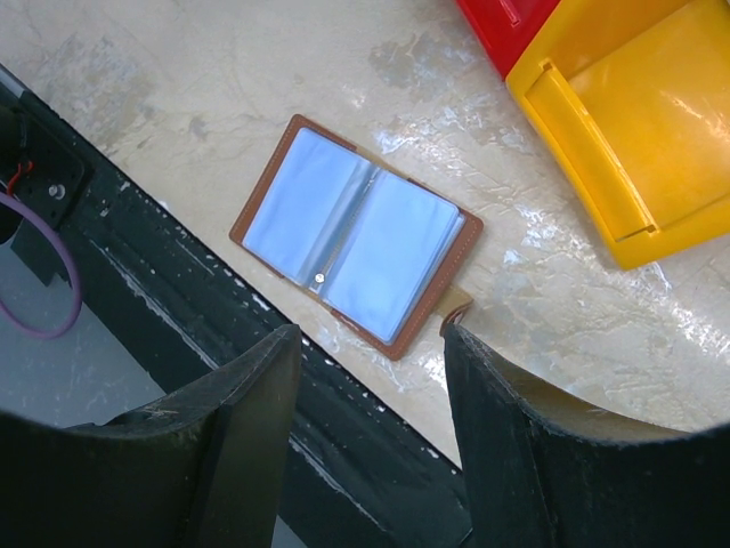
how far forward along the gripper's pointing direction is the brown bifold card holder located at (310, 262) relative to the finger tips
[A] 7.8 centimetres [B] 18.8 centimetres [C] 29.1 centimetres [D] 12.1 centimetres
[D]

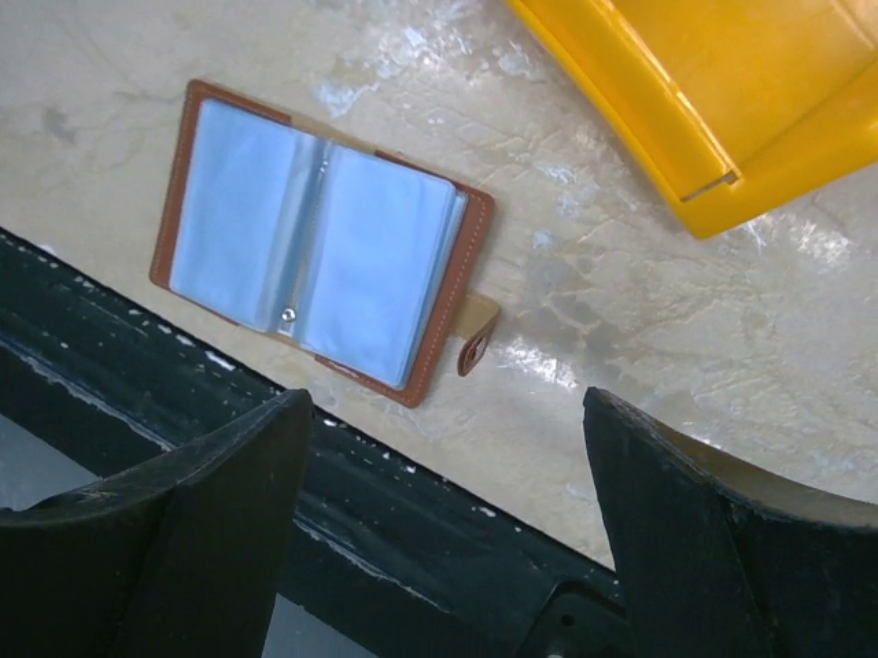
how far forward along the gripper's pointing direction is the brown bifold card holder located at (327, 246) relative to the finger tips
[A] 10.3 centimetres [B] 16.6 centimetres
[A]

